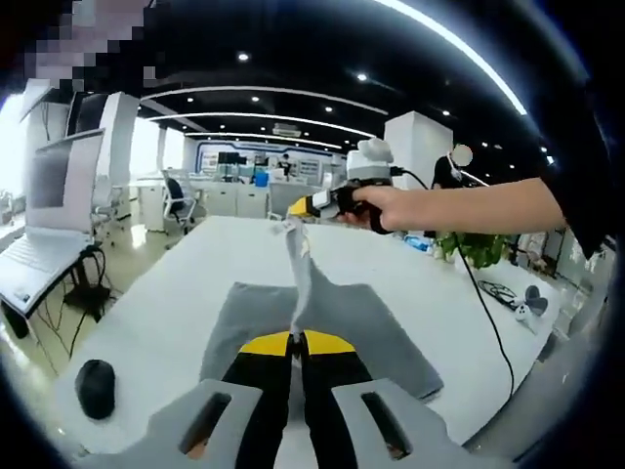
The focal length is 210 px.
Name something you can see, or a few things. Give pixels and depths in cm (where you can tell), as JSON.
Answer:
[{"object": "black mouse", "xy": [96, 387]}, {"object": "grey towel", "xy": [322, 322], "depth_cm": 38.4}, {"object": "white table", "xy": [176, 293], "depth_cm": 38.4}]

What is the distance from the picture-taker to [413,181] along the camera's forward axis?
121.01 inches

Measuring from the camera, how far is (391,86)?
2558 millimetres

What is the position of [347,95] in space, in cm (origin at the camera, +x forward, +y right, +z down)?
(326.7, 81.5, -276.5)

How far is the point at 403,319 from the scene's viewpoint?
0.419 metres

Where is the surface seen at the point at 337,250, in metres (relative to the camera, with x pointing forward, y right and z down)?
(0.826, 0.129, 0.051)

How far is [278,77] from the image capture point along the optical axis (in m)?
2.876

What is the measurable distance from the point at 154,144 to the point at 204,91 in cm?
227.1

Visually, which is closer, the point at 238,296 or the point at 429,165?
the point at 238,296

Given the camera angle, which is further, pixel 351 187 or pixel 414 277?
pixel 414 277

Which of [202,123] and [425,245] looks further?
[202,123]

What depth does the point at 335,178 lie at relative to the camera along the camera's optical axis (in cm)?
367.5

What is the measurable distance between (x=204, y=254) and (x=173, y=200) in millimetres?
1797

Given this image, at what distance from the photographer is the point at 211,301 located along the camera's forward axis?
39.2 centimetres

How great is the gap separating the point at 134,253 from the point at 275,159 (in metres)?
4.461

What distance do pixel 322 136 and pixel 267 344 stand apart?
650.4 centimetres

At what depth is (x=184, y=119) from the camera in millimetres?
4788

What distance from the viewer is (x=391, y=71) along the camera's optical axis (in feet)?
7.022
